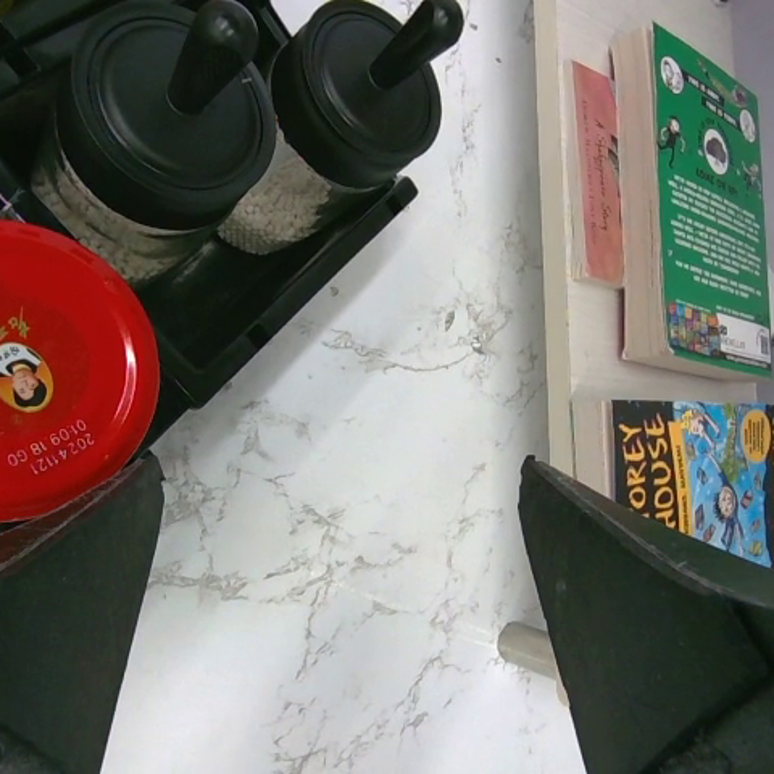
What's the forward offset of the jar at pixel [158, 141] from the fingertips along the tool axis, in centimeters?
Something like 8.8 centimeters.

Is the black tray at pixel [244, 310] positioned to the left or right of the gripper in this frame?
For the black tray at pixel [244, 310], it's left.

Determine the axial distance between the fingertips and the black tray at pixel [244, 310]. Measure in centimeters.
Close to 10.2 centimeters.

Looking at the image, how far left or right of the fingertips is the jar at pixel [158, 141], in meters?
0.051 meters left, roughly.

